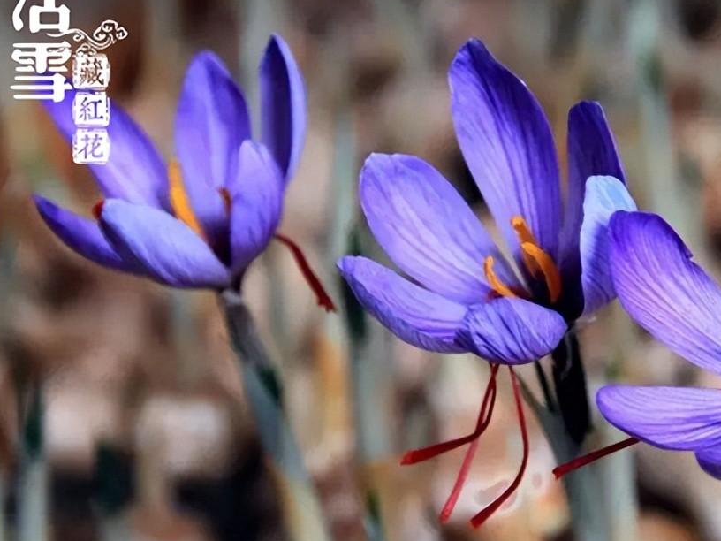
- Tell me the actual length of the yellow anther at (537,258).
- 1.6 centimetres
